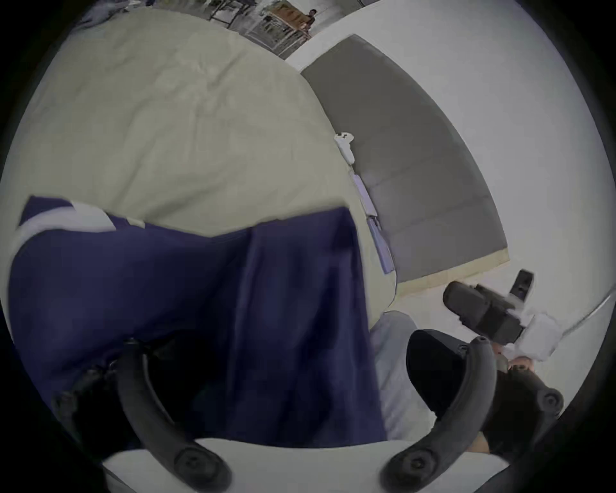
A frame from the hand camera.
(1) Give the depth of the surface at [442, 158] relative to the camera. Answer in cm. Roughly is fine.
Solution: 39
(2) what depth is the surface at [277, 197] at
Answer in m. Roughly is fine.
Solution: 0.23
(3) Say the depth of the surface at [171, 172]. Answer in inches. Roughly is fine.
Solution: 5
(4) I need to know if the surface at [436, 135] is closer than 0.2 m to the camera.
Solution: nope
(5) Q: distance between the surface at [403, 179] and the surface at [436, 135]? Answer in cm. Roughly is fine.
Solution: 18
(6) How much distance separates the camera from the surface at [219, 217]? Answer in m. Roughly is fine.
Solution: 0.16
